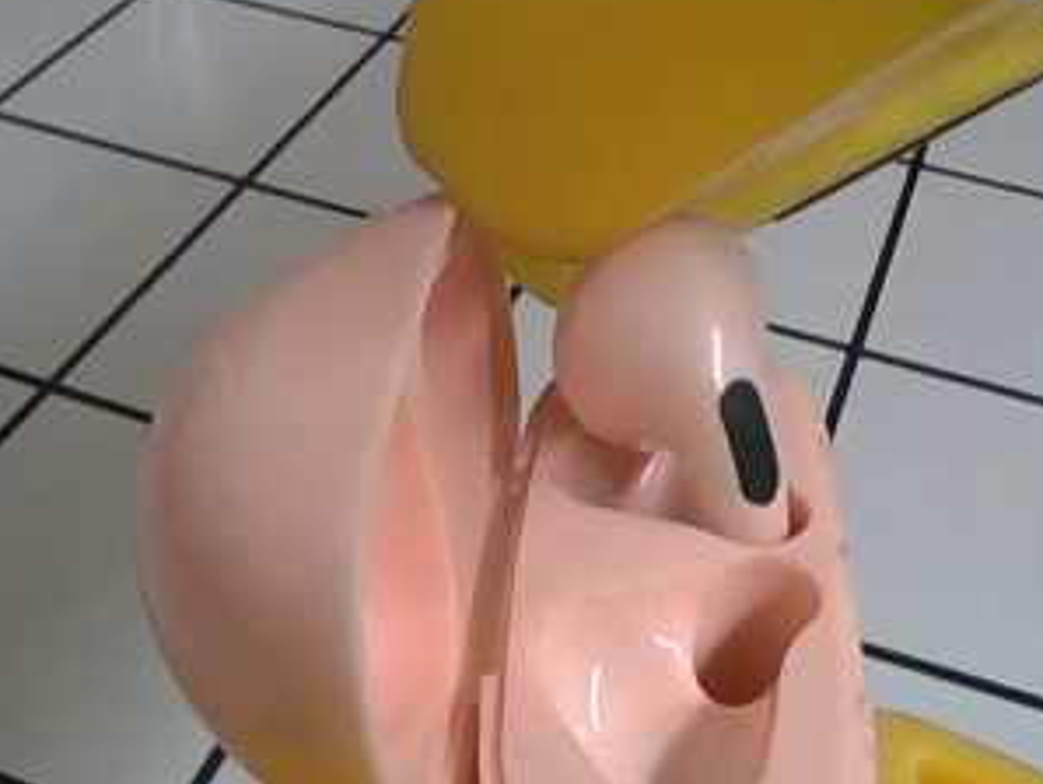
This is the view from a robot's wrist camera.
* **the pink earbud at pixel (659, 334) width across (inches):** 0.5
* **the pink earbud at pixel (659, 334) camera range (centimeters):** 8.1
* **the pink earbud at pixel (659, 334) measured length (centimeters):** 1.8
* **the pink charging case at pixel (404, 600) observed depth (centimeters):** 7.2
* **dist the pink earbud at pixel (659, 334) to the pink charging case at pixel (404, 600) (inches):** 0.8
